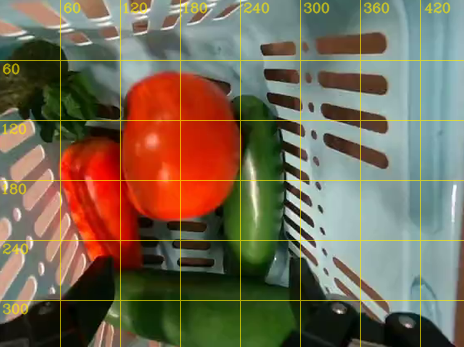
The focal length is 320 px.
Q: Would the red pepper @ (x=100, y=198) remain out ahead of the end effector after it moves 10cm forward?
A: Nope
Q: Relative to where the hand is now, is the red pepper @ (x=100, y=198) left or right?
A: Left
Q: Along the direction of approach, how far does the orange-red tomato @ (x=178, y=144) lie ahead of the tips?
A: 1.7cm
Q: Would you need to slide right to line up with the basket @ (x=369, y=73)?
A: Yep
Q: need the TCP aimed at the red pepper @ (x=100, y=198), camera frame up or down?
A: Up
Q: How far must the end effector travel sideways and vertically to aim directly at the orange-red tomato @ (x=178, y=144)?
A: Left: 1.4cm and up: 5.6cm
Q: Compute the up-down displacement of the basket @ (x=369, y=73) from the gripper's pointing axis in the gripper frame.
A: Up: 8.9cm
